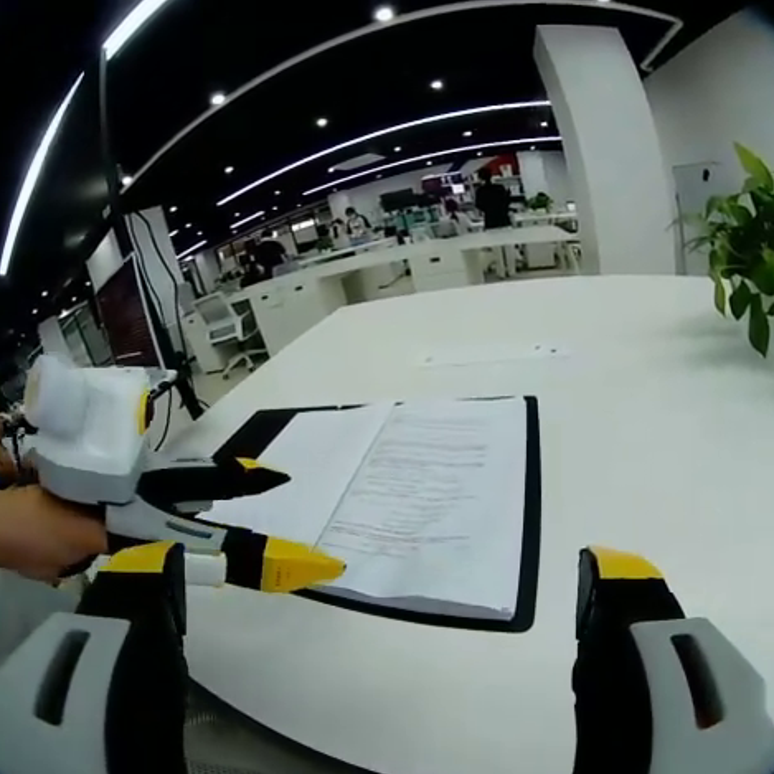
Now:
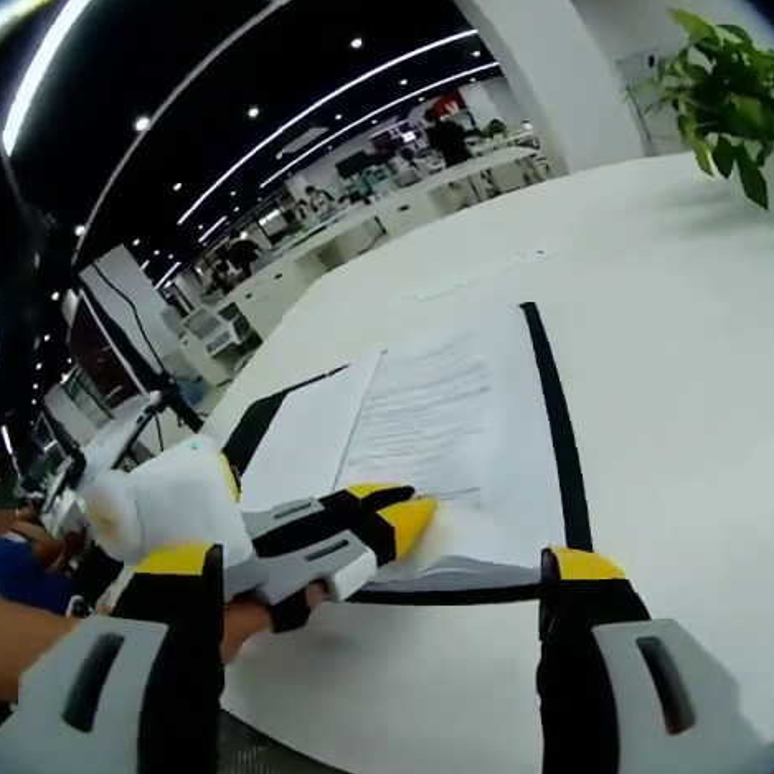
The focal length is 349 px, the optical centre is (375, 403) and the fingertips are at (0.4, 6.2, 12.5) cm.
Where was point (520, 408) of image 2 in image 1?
[505, 487]
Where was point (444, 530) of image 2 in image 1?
[427, 564]
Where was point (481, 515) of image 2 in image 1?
[461, 558]
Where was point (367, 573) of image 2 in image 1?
[351, 585]
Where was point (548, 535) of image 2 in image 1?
[506, 588]
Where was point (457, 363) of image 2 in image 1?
[461, 435]
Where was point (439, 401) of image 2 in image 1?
[440, 463]
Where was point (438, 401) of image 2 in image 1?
[439, 463]
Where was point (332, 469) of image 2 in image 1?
[336, 493]
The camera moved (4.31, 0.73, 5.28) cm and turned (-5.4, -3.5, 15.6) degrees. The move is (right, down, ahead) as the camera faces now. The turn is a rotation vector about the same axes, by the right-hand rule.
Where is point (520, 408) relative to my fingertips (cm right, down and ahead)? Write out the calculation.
Match in image 1: (505, 487)
Lens distortion: too large to triangulate
Estimated depth ≈ 25.1 cm
Right of the camera ≈ 11.1 cm
Down from the camera ≈ 0.4 cm
From the fingertips = (right, down, depth) - fingertips = (11.1, 0.4, 25.1) - (0.4, 6.2, 12.5) = (10.7, -5.8, 12.6) cm
Between the fingers? no
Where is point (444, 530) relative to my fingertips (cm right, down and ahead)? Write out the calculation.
Match in image 1: (427, 564)
Lens distortion: too large to triangulate
Estimated depth ≈ 20.8 cm
Right of the camera ≈ 4.4 cm
Down from the camera ≈ 8.0 cm
From the fingertips = (right, down, depth) - fingertips = (4.4, 8.0, 20.8) - (0.4, 6.2, 12.5) = (4.0, 1.8, 8.3) cm
Between the fingers? no
